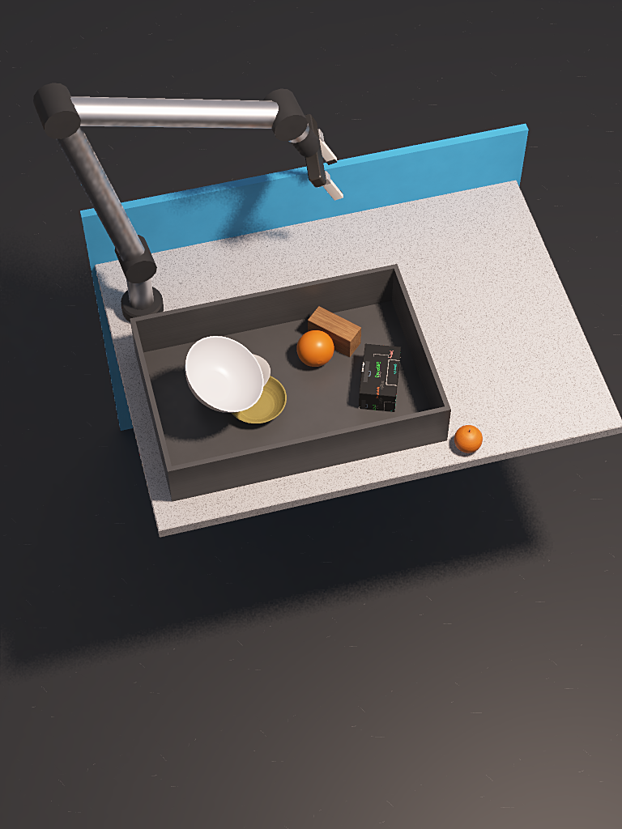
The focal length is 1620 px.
### How far off is the bowl at (223, 374) from whoever took this picture?
a) 3.43 m
b) 5.69 m
a) 3.43 m

### So how far away from us is the box at (379, 377) in this picture?
a) 3.46 m
b) 1.63 m
a) 3.46 m

### Depth-wise, which is further back, the surface at (0, 661) or the surface at (312, 445)?
a) the surface at (312, 445)
b) the surface at (0, 661)
b) the surface at (0, 661)

### How far does the block at (336, 330) lie from the point of view of this shot?
a) 3.53 m
b) 2.03 m
a) 3.53 m

